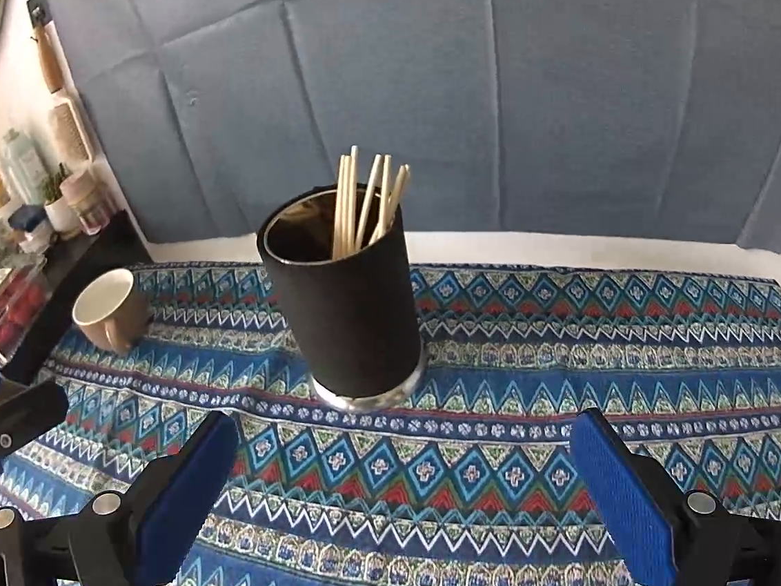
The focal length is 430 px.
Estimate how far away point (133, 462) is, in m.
0.34
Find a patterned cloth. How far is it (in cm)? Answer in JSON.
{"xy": [420, 567], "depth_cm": 26.0}
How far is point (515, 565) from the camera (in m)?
0.25
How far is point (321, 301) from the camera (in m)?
0.28
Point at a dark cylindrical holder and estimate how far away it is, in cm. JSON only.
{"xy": [351, 318], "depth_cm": 29.5}
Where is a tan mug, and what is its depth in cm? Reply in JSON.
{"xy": [125, 315], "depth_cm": 42.2}
